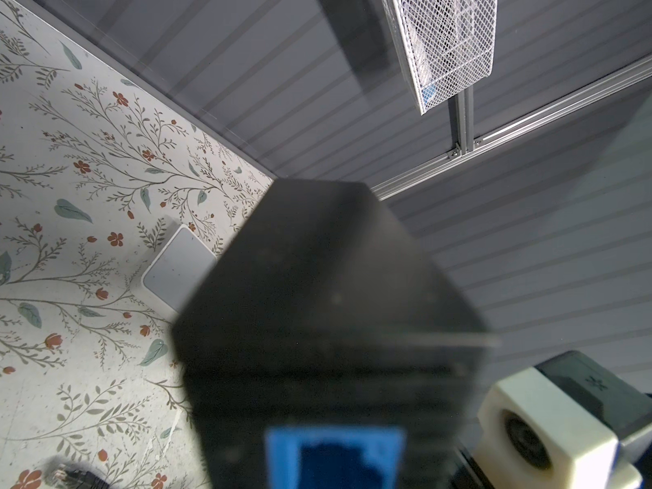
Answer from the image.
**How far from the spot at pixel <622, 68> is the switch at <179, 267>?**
101.8 cm

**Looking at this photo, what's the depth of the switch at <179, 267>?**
33.4 cm

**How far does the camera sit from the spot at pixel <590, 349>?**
60.8 cm

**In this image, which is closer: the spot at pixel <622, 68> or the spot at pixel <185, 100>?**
the spot at pixel <185, 100>

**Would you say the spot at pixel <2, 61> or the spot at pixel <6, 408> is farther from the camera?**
the spot at pixel <2, 61>

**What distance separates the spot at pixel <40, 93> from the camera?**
28.0 cm

